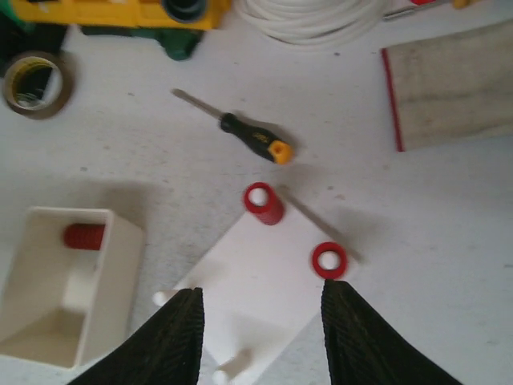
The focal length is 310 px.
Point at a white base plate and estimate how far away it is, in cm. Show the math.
Location: (260, 284)
Opposite edges: (213, 247), (301, 330)
Apparent span = sqrt((301 - 213)^2 + (330 - 247)^2) = 121 px
Real span: about 11.8 cm
Depth = focal length * real span / apparent span = 310 * 11.8 / 121 = 30.2 cm
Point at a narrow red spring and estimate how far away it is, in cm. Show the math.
Location: (81, 236)
Opposite edges: (83, 249), (84, 224)
Apparent span = sqrt((84 - 83)^2 + (249 - 224)^2) = 25 px
Real span: about 2.8 cm
Depth = focal length * real span / apparent span = 310 * 2.8 / 25 = 34.7 cm
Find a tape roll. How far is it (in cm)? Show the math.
Location: (30, 62)
Opposite edges: (27, 116), (48, 53)
Apparent span = sqrt((48 - 27)^2 + (116 - 53)^2) = 66 px
Real span: about 9.9 cm
Depth = focal length * real span / apparent span = 310 * 9.9 / 66 = 46.5 cm
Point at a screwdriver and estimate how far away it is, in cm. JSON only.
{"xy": [262, 142], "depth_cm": 33.5}
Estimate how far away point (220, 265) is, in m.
0.321
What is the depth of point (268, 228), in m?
0.327
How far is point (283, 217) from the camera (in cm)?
32.8
